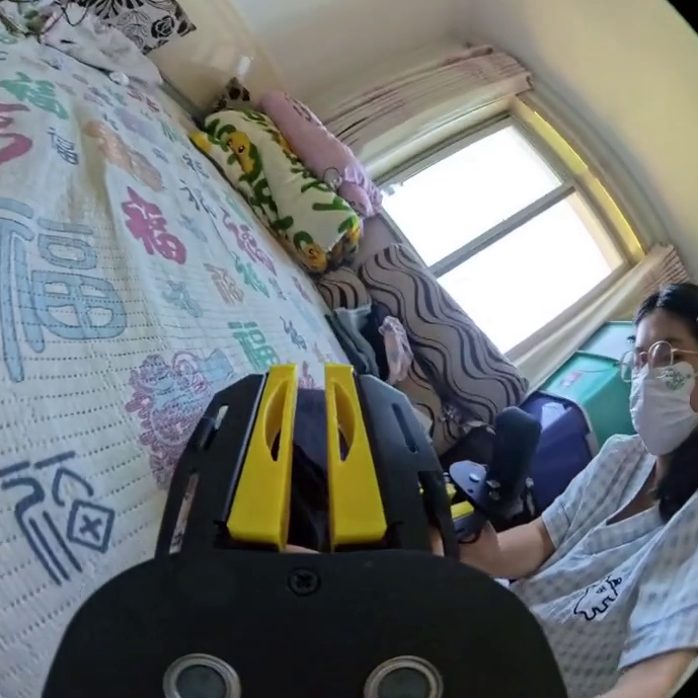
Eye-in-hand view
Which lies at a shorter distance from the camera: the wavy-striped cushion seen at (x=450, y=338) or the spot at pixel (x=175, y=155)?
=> The closer one is the spot at pixel (x=175, y=155).
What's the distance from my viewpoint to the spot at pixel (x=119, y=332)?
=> 20.9 centimeters, roughly.
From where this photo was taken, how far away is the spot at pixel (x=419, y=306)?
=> 157.3 centimeters, roughly.
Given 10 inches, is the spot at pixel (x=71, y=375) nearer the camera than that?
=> yes
